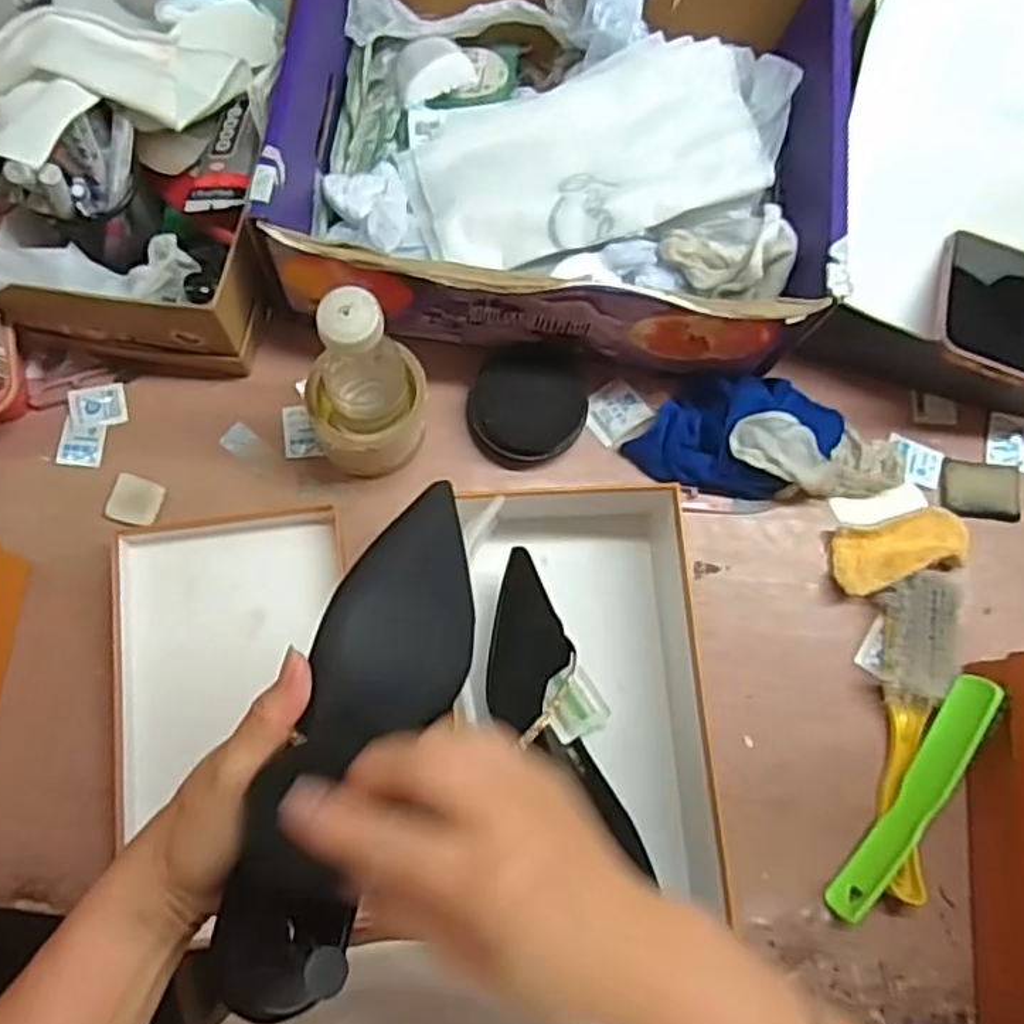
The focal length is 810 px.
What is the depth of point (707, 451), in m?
0.608
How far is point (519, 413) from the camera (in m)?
0.626
